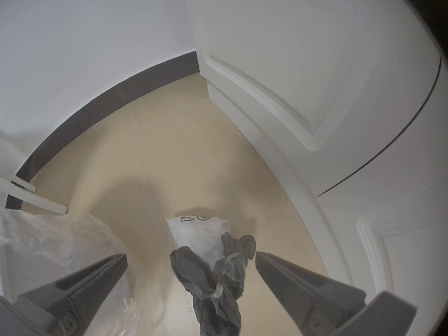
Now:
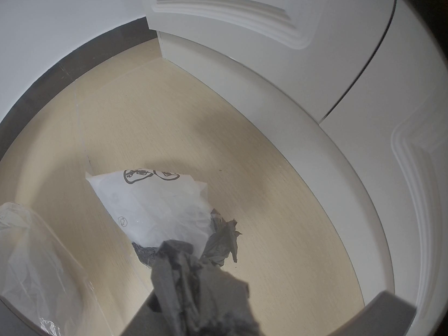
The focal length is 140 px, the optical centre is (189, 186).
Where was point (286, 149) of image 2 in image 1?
[296, 202]
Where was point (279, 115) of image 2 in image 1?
[293, 180]
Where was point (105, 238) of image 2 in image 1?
[158, 246]
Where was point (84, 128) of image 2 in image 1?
[143, 158]
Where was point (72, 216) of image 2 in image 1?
[133, 226]
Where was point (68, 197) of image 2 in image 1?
[130, 212]
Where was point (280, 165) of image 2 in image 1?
[290, 212]
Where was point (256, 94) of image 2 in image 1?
[279, 161]
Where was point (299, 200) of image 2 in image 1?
[299, 241]
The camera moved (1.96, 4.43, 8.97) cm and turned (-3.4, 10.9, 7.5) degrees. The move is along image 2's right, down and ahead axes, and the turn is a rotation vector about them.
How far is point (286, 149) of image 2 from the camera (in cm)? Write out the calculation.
In image 1: (296, 202)
Lens distortion: too large to triangulate
Depth by eye ≈ 17.2 cm
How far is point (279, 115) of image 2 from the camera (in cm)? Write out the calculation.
In image 1: (293, 180)
Lens distortion: too large to triangulate
Depth by eye ≈ 14.4 cm
